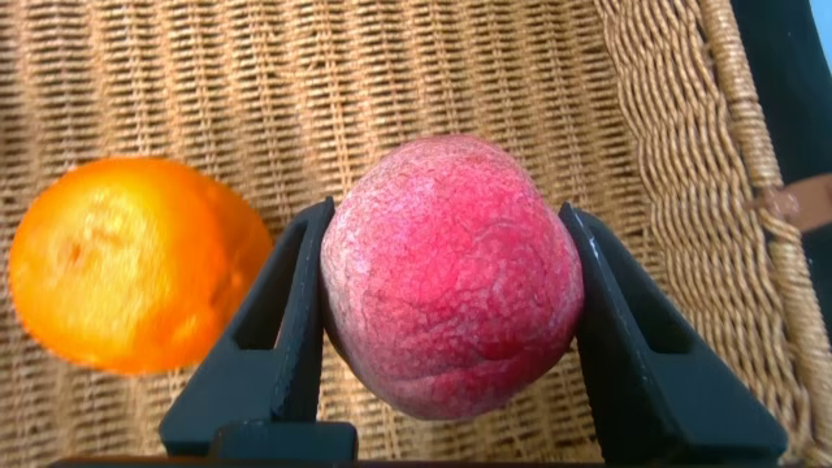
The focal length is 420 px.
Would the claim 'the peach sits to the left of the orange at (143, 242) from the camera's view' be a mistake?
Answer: yes
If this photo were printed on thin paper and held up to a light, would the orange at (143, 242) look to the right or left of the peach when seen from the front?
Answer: left
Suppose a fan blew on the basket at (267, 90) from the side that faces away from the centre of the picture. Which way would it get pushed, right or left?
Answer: right
